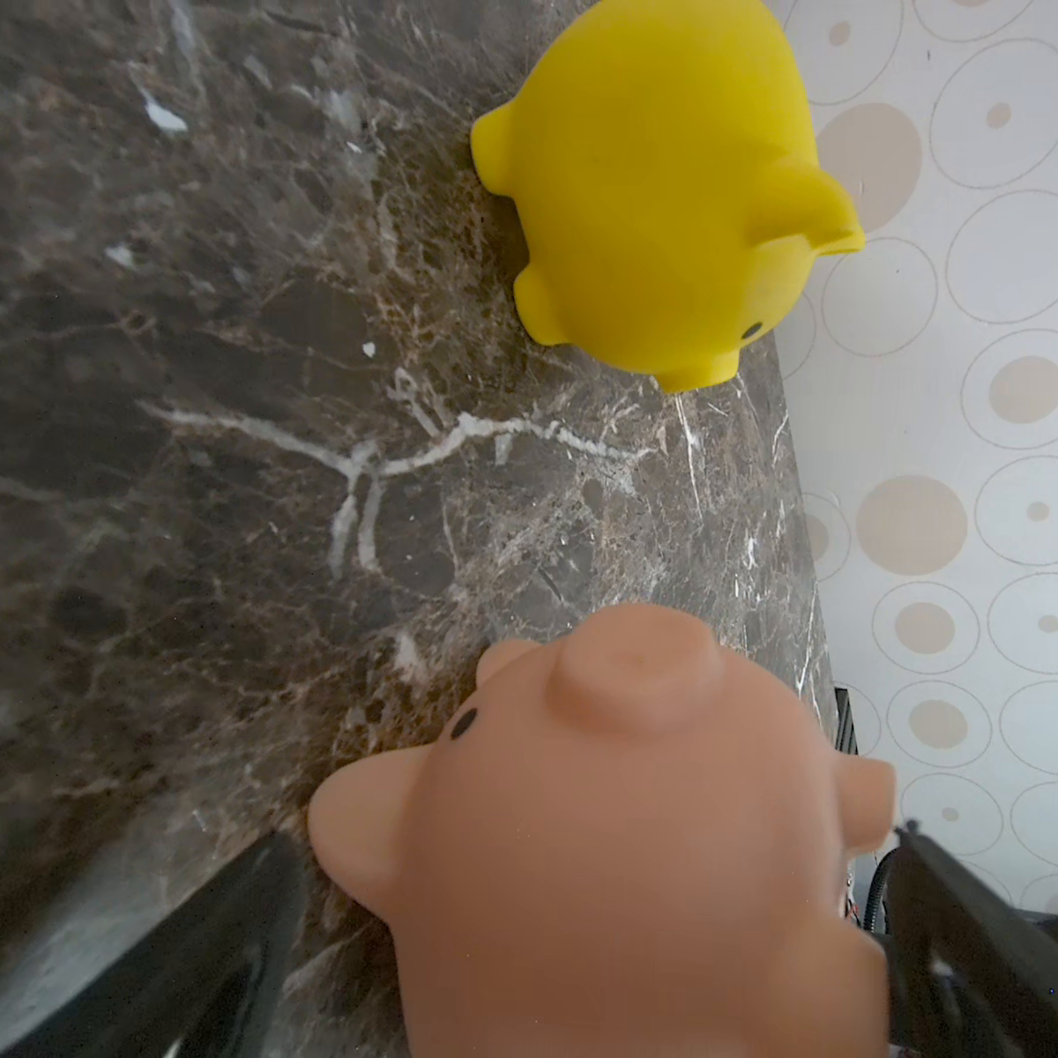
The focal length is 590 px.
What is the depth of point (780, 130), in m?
0.17
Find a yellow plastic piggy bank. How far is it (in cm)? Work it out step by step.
Position in the image: (650, 148)
Endpoints: (528, 244), (813, 130)
Size in the image = √((813 − 528)² + (244 − 130)²) = 307 px
Real size ≈ 9.4 cm
Distance = focal length × real size / size in the image = 590 × 9.4 / 307 = 18.1 cm
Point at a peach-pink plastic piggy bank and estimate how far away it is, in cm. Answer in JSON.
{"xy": [597, 857], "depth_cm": 9.3}
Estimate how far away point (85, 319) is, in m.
0.10
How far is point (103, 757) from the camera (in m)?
0.10
